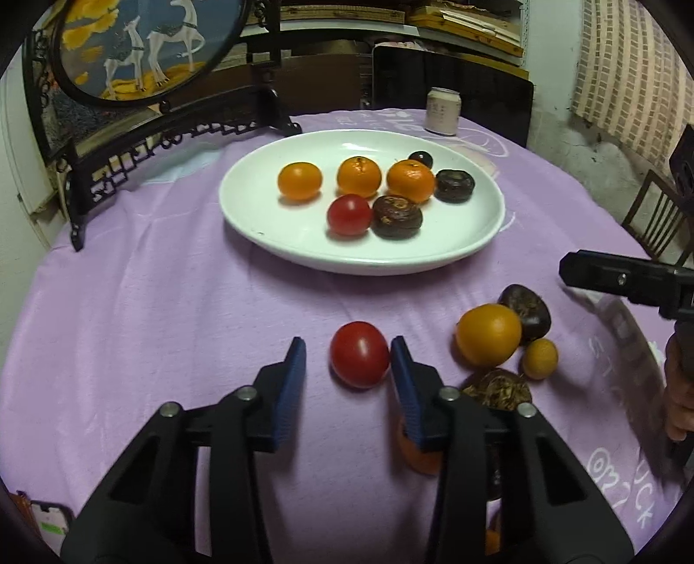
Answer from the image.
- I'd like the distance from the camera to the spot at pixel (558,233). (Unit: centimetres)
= 22
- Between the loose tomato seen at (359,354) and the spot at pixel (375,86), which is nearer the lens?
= loose tomato seen at (359,354)
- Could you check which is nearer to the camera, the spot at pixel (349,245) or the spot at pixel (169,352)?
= spot at pixel (169,352)
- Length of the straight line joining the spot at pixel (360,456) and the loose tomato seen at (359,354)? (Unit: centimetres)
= 5
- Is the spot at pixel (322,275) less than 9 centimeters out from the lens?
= nope
